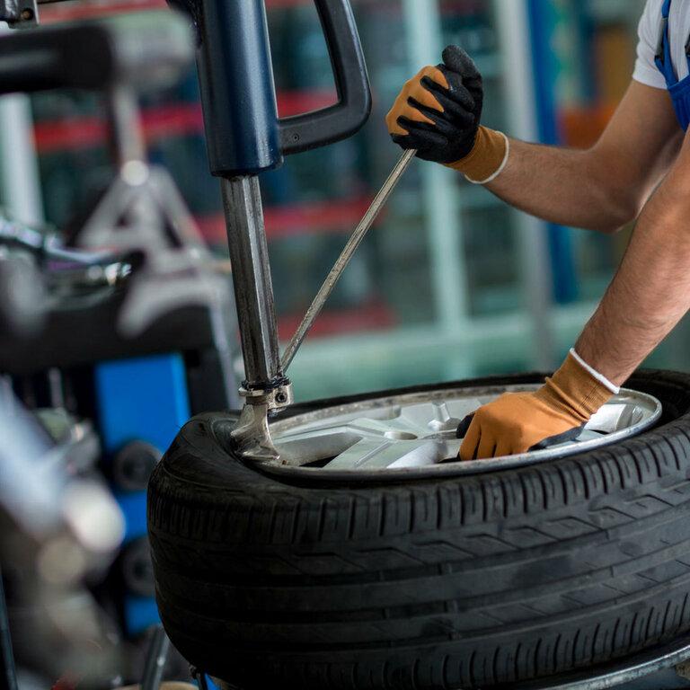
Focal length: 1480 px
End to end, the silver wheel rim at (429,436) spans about 47cm.
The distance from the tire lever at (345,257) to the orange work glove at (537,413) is 28cm.
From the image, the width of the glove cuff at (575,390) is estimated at 7cm.
